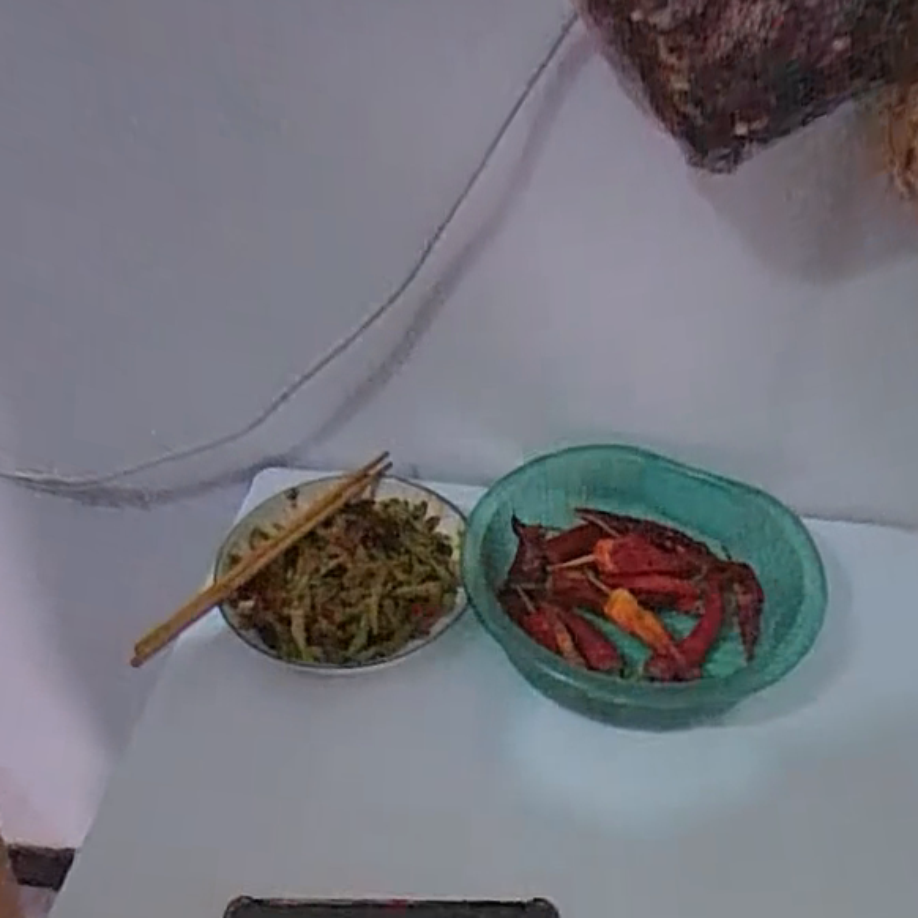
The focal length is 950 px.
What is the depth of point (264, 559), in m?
0.647
